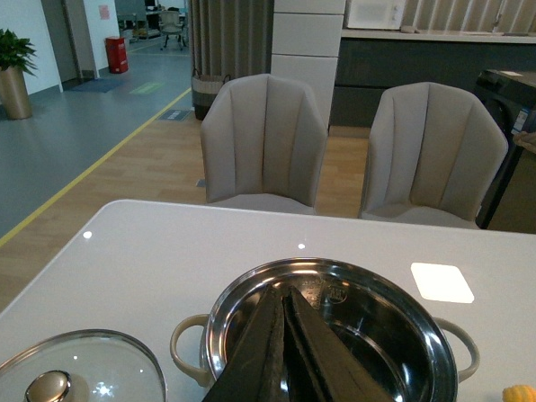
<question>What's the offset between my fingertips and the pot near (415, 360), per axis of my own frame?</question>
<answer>16.9 cm to the right, 24.4 cm down and 17.3 cm forward from the fingertips.</answer>
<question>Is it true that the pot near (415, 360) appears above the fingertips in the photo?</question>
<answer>No.</answer>
